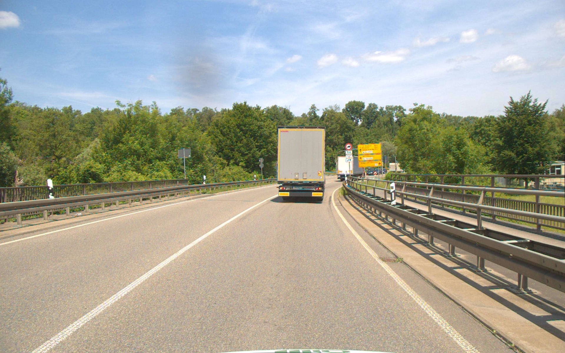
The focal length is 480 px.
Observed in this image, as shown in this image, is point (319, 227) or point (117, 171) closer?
point (319, 227)

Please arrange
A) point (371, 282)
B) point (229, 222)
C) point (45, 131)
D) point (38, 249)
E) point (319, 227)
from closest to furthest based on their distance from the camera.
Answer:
point (371, 282) → point (38, 249) → point (319, 227) → point (229, 222) → point (45, 131)

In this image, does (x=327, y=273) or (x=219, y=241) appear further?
(x=219, y=241)

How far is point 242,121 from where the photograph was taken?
215ft

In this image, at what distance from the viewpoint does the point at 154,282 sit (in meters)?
6.70

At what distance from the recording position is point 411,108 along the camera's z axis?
138 feet

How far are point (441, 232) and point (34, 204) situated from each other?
35.1 feet

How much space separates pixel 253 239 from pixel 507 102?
66128 millimetres

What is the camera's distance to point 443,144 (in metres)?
29.3

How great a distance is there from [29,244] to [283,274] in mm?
5889

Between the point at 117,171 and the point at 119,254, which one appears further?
the point at 117,171

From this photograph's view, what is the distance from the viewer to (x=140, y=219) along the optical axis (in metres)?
15.5

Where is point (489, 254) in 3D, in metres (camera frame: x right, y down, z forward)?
(2.64, 1.00, 6.19)

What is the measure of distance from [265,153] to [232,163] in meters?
6.56

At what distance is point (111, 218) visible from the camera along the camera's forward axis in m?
15.6

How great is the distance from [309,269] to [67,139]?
7006cm

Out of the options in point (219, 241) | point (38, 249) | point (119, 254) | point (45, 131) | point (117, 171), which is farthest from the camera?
point (45, 131)

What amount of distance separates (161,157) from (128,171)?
19.4ft

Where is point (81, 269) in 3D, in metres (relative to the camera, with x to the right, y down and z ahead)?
(-3.29, 1.46, 7.62)

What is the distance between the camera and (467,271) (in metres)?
7.20

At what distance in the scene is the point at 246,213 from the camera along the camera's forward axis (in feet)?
60.7

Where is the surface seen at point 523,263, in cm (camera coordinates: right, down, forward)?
(263, 95, 528)

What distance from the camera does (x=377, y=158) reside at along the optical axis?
6095 cm
